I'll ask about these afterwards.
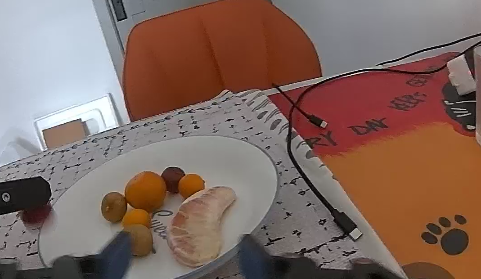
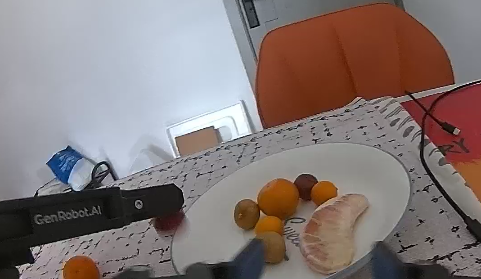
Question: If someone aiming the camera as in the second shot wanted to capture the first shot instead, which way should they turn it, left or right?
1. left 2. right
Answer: 2

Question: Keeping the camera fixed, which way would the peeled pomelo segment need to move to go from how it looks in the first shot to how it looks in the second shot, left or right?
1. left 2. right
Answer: 2

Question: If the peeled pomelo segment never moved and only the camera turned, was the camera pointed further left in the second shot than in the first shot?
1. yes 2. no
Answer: 1

